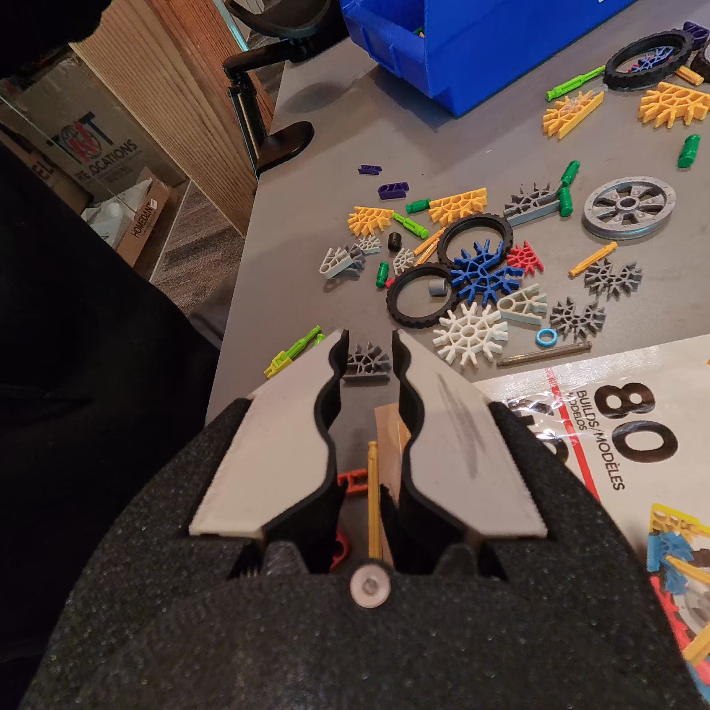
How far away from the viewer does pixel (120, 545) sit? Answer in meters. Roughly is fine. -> approximately 0.06 m
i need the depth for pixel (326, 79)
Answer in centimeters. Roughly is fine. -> approximately 43 cm
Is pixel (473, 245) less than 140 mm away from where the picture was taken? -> no
